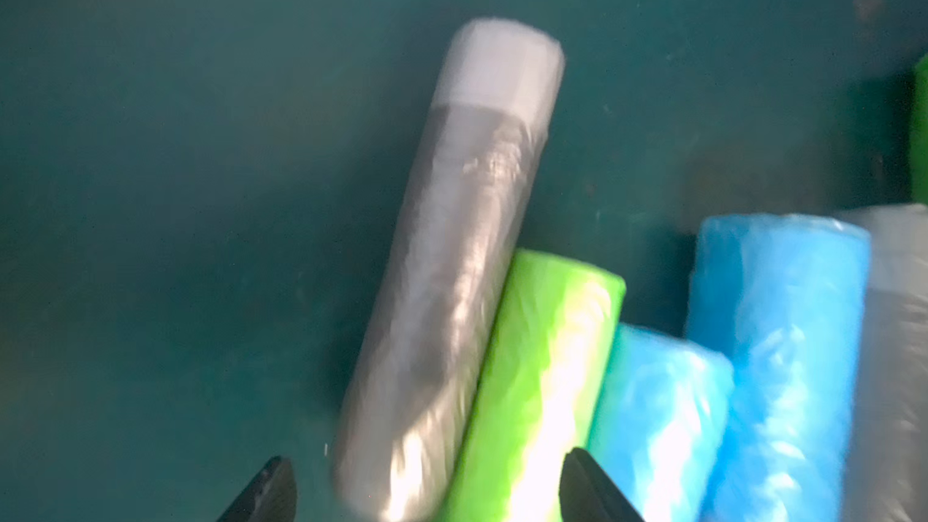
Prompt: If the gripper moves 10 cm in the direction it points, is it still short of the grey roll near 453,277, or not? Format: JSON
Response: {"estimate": false}

